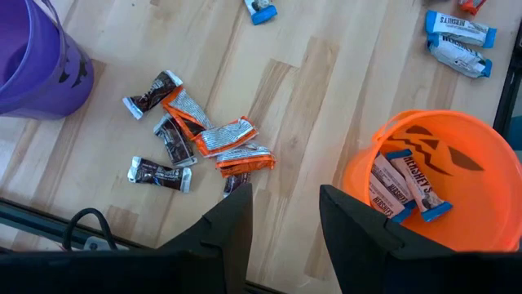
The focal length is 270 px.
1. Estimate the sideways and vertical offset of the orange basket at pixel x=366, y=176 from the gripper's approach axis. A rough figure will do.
Right 8 centimeters, then down 5 centimeters
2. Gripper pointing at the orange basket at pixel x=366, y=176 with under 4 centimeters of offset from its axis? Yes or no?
No
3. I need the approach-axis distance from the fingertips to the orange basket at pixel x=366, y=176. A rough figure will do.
About 11 centimeters
